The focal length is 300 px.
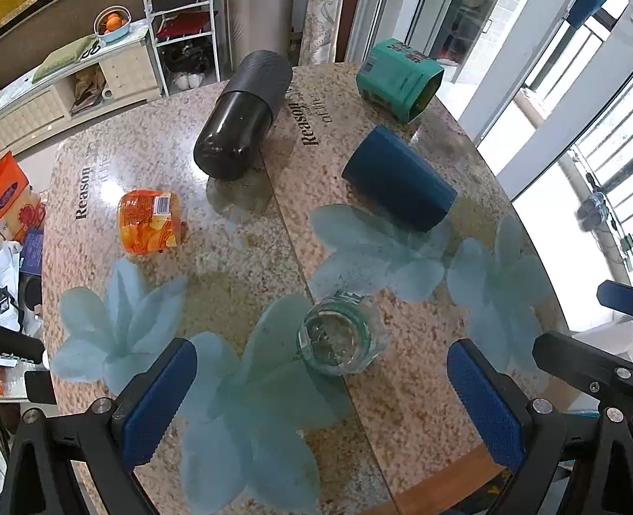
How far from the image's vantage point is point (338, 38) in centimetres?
127.6

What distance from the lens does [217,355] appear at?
264 millimetres

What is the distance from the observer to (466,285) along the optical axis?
1.040 feet

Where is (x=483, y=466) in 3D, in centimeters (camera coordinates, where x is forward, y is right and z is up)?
(23.8, 18.4, -23.6)

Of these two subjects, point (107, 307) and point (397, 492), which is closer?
point (397, 492)

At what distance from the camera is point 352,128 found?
0.386 m

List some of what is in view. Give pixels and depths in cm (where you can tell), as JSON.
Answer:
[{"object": "granite table", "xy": [245, 273], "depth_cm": 29.6}, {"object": "black cylinder", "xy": [242, 121], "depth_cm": 29.2}, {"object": "clear green-labelled bottle", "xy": [339, 339]}, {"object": "dark blue cup", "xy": [398, 187], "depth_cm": 29.3}, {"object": "green tin", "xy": [398, 79], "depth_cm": 33.3}, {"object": "orange jar", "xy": [149, 224], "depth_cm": 24.6}]

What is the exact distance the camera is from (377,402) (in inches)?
10.30

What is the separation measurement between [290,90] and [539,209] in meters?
1.637

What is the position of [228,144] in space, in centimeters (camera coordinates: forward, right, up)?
(28.4, -9.0, 11.4)

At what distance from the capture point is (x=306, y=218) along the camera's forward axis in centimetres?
32.6

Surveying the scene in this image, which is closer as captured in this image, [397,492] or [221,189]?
[397,492]

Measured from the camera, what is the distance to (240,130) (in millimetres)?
290

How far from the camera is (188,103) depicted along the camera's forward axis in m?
0.380

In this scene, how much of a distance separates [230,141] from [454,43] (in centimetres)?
191.8

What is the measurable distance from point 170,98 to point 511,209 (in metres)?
0.546

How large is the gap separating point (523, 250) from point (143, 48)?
165.7cm
